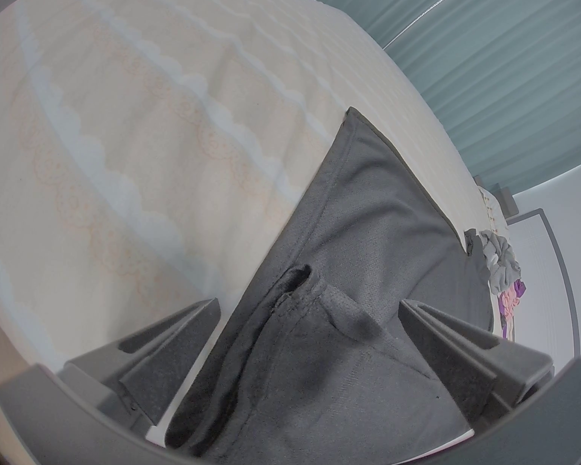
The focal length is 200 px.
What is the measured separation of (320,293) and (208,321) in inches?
2.51

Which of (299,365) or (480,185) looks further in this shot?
(480,185)

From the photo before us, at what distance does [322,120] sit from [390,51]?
4.848ft

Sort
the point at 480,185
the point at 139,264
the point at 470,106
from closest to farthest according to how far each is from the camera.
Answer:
the point at 139,264 → the point at 470,106 → the point at 480,185

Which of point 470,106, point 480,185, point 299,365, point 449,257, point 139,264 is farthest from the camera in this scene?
point 480,185

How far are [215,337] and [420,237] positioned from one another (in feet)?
0.743

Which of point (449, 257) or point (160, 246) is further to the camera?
point (449, 257)

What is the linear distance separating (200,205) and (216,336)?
0.064 metres

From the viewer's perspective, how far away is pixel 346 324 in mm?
116

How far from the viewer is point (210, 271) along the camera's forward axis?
0.090 meters

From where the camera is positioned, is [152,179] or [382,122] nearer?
[152,179]

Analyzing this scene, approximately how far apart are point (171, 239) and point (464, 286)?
40.9 cm

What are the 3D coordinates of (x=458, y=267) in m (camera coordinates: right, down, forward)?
(0.283, 0.068, 0.262)

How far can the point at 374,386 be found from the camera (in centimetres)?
11.4

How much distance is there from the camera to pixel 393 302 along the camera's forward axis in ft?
0.481

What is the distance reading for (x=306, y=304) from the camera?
0.108 meters

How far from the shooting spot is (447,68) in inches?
30.77

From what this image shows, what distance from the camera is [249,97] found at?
126 mm

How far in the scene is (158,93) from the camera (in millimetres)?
89

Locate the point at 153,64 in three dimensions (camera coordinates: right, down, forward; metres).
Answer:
(-0.098, -0.110, 0.089)

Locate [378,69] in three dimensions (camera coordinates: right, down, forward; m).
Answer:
(0.246, -0.463, 0.406)

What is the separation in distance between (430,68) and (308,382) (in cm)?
169.2

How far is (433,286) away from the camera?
197 mm
